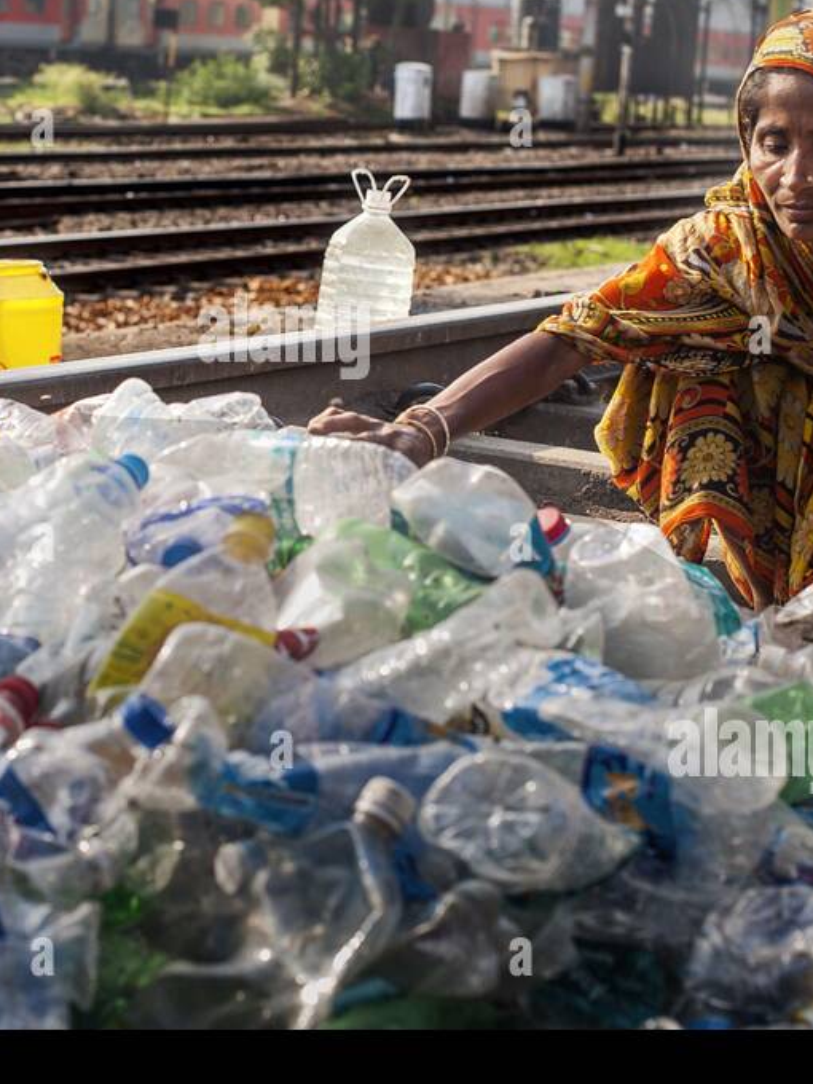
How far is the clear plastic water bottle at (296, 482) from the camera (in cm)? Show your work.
Endpoints: (149, 463), (391, 509)
Actual size ≈ 37.8 cm
Apparent size = sqrt((391 - 149)^2 + (509 - 463)^2) = 246 px
Focal length ≈ 2000 px
Distance = focal length * actual size / apparent size = 2000 * 37.8 / 246 = 307.3 cm
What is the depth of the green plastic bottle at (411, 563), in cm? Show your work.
Endpoints: (354, 521), (425, 630)
Actual size ≈ 18.0 cm
Apparent size = sqrt((425 - 354)^2 + (630 - 521)^2) = 130 px
Distance = focal length * actual size / apparent size = 2000 * 18.0 / 130 = 276.9 cm
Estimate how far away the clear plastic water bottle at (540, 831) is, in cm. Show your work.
Endpoints: (442, 773), (597, 881)
Actual size ≈ 20.7 cm
Apparent size = sqrt((597 - 442)^2 + (881 - 773)^2) = 189 px
Distance = focal length * actual size / apparent size = 2000 * 20.7 / 189 = 219.0 cm
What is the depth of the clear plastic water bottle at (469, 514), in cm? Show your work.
Endpoints: (400, 484), (556, 582)
Actual size ≈ 26.2 cm
Apparent size = sqrt((556 - 400)^2 + (582 - 484)^2) = 184 px
Distance = focal length * actual size / apparent size = 2000 * 26.2 / 184 = 284.8 cm
